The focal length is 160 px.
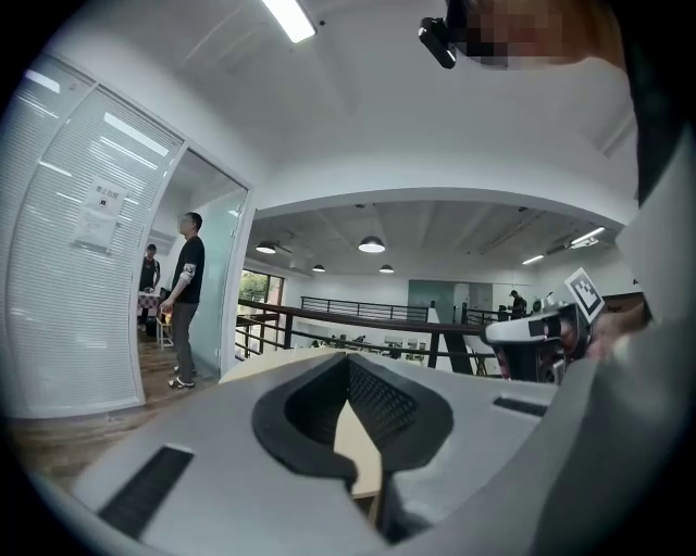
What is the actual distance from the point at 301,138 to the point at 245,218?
143.2cm

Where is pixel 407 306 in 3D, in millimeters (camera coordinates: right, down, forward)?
(2585, 1312, 6781)

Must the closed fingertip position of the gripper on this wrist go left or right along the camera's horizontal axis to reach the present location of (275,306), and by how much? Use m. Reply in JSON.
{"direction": "left", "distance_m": 0.777}

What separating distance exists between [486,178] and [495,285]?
698.0 centimetres

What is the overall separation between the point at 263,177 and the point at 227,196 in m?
0.570

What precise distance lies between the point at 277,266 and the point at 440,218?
5.772m

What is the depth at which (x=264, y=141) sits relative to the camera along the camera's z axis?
67.72 inches

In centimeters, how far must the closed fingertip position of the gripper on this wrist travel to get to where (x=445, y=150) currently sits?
200.6

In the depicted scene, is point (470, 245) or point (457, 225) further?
point (470, 245)

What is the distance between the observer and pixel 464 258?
622.0 cm

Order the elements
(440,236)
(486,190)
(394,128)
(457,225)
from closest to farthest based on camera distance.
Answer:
1. (486,190)
2. (394,128)
3. (457,225)
4. (440,236)

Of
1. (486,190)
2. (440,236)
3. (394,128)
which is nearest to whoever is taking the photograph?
(486,190)

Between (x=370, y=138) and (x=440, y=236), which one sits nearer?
(x=370, y=138)

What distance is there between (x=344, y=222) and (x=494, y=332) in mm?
5210

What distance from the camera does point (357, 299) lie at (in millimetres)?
7458

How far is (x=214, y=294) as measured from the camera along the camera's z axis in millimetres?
1595

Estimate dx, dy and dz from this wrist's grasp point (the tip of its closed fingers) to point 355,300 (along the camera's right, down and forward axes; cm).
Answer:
(34.6, 104.4, 736.6)

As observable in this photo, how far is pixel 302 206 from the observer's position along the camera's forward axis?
1.800 meters

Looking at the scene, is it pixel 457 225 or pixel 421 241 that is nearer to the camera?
pixel 457 225

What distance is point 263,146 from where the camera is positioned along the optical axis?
172.8cm

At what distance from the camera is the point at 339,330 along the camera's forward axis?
758.8 cm

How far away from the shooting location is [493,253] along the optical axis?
229.55 inches

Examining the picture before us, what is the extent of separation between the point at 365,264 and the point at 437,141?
6138 mm

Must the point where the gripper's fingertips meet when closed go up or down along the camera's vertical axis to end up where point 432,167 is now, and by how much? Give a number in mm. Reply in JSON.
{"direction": "up", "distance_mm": 1085}

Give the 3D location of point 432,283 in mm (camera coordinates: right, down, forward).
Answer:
(3727, 329, 6726)

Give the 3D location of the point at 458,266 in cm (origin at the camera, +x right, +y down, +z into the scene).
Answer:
(477.9, -42.9, 627.7)

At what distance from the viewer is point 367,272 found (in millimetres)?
7319
